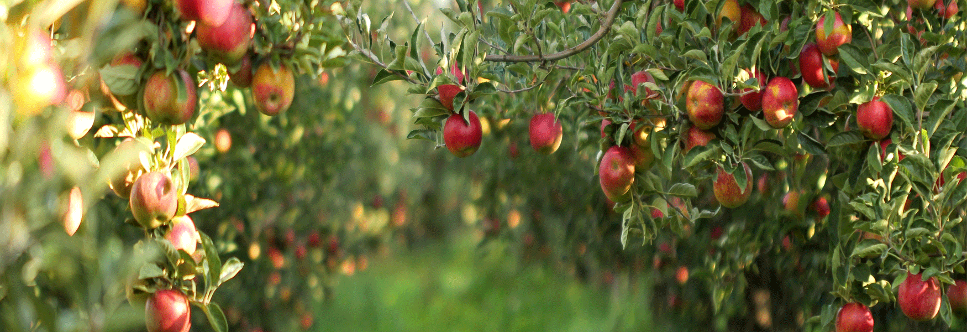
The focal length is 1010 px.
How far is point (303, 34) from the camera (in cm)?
128.1
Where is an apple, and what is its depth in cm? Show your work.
Pixel: (129, 167)
Edge pixels: (120, 196), (135, 139)
Size in pixels = sqrt((135 - 120)**2 + (196 - 139)**2) = 59 px
Real size ~ 7.3 cm
Distance from the camera = focal length * real size / size in pixels = 1010 * 7.3 / 59 = 125.0 cm
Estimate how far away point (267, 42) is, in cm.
127.4
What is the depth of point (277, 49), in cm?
127.9
